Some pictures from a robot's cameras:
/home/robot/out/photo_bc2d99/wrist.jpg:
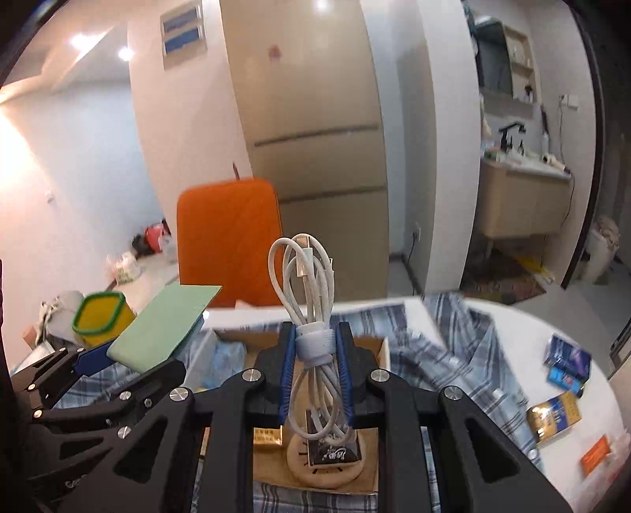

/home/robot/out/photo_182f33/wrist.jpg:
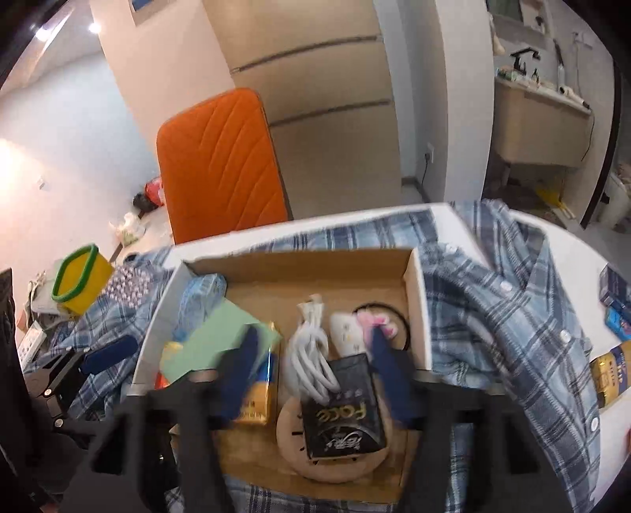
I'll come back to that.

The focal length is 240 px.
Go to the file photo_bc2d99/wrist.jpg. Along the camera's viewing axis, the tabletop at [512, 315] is 29.7 centimetres out.
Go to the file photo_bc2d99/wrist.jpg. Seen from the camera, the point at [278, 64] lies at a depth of 61.9 centimetres.
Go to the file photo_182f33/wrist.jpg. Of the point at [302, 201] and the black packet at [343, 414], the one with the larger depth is the point at [302, 201].
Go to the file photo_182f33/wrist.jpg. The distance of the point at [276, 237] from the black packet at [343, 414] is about 22.7 centimetres.
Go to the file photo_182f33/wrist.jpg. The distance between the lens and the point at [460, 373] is 14.5 centimetres.
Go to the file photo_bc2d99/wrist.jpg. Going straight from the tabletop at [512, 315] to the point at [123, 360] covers 49.7 centimetres.
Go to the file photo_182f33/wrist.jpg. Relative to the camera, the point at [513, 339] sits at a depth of 12.1 centimetres.
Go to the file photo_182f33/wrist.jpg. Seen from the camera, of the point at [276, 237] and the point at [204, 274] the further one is the point at [276, 237].
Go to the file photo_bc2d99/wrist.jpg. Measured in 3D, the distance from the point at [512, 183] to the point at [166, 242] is 280.9 centimetres.
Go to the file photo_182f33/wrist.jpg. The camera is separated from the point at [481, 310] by 14.7 centimetres.
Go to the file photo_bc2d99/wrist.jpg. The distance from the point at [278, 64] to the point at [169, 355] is 90.5 centimetres.
